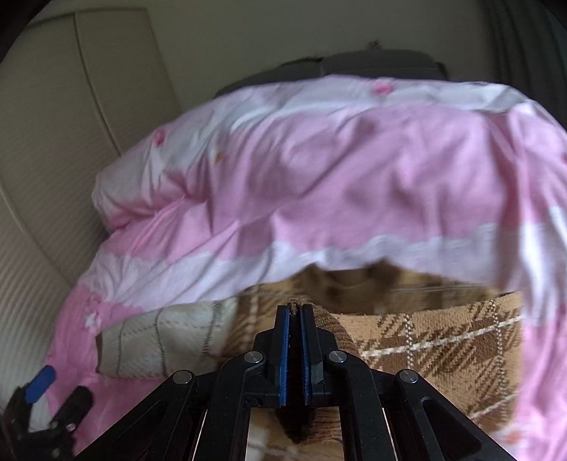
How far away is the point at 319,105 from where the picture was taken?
15.77 inches

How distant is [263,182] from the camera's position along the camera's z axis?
394 mm

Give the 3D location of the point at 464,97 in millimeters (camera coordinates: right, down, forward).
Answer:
(375, -294, 318)

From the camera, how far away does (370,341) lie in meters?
0.211

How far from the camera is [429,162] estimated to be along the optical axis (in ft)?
0.860

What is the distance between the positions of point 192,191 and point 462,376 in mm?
584

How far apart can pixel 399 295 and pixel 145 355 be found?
369 millimetres

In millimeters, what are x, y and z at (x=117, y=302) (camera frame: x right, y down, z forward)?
(-350, 142, 378)

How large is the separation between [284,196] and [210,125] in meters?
0.299

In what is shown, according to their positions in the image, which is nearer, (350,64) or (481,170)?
(481,170)

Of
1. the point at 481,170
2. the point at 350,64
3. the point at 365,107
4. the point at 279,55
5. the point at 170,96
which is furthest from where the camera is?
the point at 170,96

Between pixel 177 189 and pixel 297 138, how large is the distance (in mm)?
335

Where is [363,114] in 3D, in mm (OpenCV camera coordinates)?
(127, -189, 326)

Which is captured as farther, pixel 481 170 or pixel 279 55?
pixel 279 55

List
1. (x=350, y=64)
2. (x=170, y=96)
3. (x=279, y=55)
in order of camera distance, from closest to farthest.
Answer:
1. (x=350, y=64)
2. (x=279, y=55)
3. (x=170, y=96)

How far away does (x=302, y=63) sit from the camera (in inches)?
56.92

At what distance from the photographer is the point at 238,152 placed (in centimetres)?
40.5

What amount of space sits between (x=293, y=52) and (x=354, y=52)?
1.661 feet

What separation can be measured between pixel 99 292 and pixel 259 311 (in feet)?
1.610

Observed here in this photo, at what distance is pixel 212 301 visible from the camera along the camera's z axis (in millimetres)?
326

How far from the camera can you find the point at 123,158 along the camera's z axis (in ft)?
1.944

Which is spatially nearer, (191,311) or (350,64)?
(191,311)

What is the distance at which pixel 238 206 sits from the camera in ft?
1.400
